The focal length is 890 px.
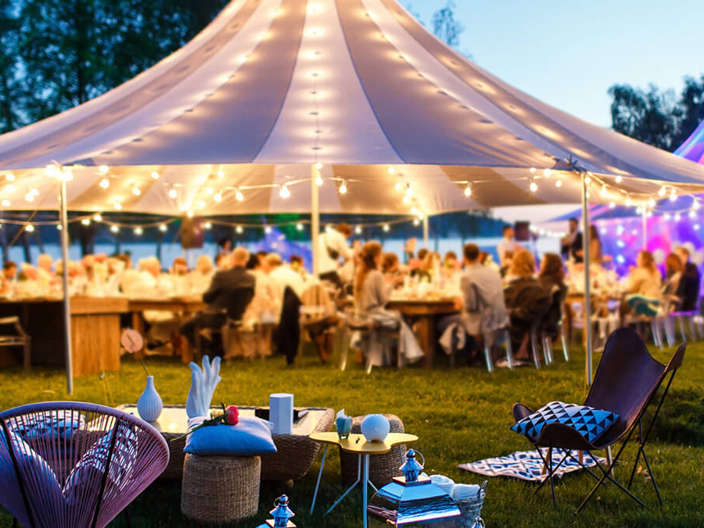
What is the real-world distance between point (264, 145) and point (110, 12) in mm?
13876

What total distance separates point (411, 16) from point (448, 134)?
6.88 feet

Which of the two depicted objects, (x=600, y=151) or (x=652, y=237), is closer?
(x=600, y=151)

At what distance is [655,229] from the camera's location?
2011 centimetres

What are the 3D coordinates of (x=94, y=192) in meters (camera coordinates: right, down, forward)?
(-2.92, -0.81, 10.28)

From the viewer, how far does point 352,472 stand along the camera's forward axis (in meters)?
4.45

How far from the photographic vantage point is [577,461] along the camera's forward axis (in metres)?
4.63

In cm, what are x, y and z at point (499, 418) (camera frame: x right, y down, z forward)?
(99, 104, 593)

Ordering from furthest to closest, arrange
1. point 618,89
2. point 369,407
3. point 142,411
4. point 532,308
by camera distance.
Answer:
1. point 618,89
2. point 532,308
3. point 369,407
4. point 142,411

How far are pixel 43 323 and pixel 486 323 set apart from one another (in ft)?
14.3

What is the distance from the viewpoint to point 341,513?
395 cm

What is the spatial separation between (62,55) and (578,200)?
11.9 m

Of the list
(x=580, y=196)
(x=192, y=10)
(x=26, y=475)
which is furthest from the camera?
(x=192, y=10)

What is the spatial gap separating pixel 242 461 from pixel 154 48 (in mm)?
16081

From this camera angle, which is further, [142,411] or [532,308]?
[532,308]

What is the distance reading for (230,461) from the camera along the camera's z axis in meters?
3.85

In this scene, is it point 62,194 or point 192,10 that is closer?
point 62,194

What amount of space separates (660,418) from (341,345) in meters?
4.28

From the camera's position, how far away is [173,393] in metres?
7.02

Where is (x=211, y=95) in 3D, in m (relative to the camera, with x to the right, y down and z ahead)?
(-1.05, -1.26, 6.72)

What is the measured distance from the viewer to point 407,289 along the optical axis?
31.8ft

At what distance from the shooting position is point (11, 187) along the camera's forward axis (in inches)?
332

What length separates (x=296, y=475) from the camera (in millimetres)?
4334
